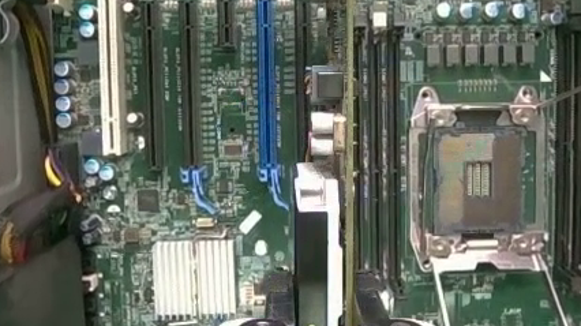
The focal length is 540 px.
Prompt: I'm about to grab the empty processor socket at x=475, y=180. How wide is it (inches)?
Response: 3.0 in wide.

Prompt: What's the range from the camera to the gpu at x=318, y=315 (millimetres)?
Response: Close to 129 mm.

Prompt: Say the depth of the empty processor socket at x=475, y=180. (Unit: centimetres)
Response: It's roughly 29.9 cm from the lens.

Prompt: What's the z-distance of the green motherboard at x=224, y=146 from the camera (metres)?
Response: Estimated at 0.296 m.

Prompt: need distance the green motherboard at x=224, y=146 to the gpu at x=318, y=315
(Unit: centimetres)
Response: Around 17.6 cm.

